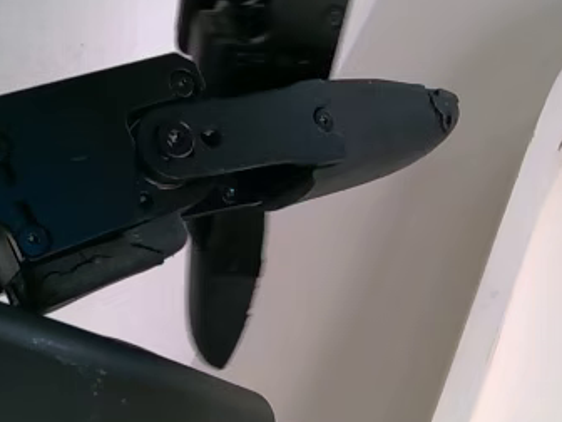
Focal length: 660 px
Question: Of the spot at pixel (444, 305) and the spot at pixel (485, 280), which has the smaller depth?
Answer: the spot at pixel (485, 280)

Question: For this image, determine the depth of the spot at pixel (413, 273).
Answer: roughly 944 mm

Question: distance from the spot at pixel (551, 355) to the spot at pixel (301, 319)?
Answer: roughly 316 mm

Question: Depth of the spot at pixel (445, 417) from the viewer?
Answer: roughly 650 mm

Question: Distance of the spot at pixel (551, 355) from the lens?
Answer: roughly 831 mm

Question: How far is the spot at pixel (413, 273) to the spot at pixel (547, 397)?
Answer: roughly 234 mm

Question: how far is it the spot at pixel (445, 417) to the spot at pixel (444, 305)
Answer: roughly 283 mm

Question: How far back from the lens is the spot at pixel (547, 397)?
Answer: roughly 805 mm

